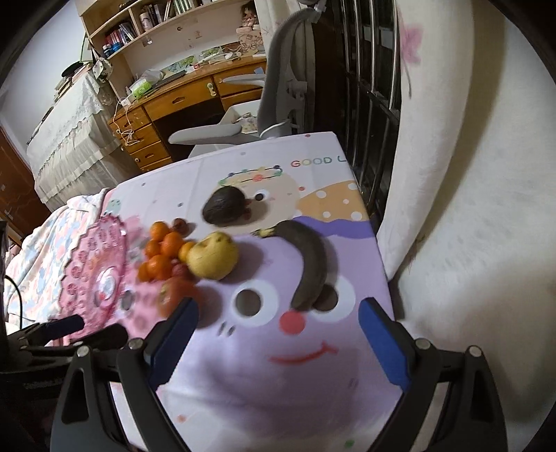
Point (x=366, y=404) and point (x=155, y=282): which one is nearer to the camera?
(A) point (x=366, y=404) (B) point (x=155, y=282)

A

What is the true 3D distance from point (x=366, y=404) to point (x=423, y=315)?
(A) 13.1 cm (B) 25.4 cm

A

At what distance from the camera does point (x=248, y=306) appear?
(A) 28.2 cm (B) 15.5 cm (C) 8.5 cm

A

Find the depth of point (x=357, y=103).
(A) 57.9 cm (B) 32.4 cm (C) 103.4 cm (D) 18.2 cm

A

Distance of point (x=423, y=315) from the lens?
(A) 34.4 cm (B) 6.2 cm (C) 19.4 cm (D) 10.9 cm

C

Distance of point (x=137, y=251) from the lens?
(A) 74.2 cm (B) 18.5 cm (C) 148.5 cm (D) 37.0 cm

D

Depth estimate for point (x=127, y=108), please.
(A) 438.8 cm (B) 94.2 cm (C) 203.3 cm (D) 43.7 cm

B

